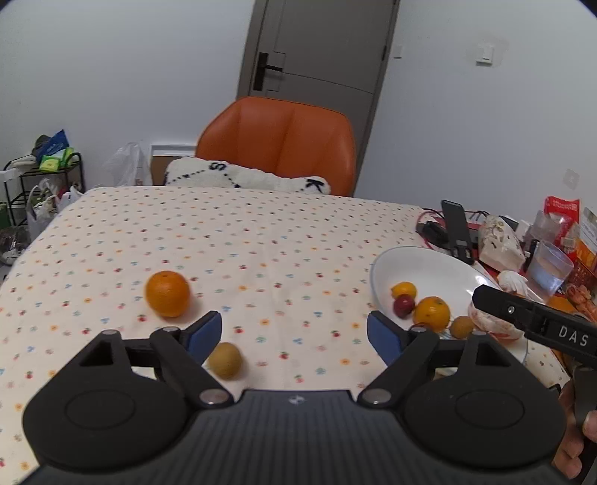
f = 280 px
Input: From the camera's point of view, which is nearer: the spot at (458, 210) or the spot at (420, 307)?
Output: Out of the spot at (458, 210) and the spot at (420, 307), closest to the camera is the spot at (420, 307).
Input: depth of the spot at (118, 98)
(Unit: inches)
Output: From where the picture was taken, the spot at (118, 98) is about 48.3in away.
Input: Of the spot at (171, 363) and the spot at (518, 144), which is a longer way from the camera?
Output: In terms of distance to the camera, between the spot at (171, 363) and the spot at (518, 144) the larger belongs to the spot at (518, 144).
